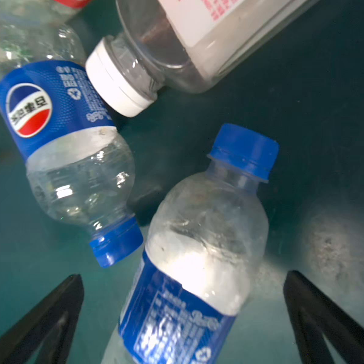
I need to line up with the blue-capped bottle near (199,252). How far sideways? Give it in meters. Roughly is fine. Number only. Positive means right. +0.01
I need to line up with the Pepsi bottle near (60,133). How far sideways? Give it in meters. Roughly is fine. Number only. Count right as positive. -0.06
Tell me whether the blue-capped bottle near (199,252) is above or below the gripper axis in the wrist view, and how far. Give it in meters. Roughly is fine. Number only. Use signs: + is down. -0.02
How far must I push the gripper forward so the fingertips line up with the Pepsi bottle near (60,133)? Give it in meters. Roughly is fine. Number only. 0.04
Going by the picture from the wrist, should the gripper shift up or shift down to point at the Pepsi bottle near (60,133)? up
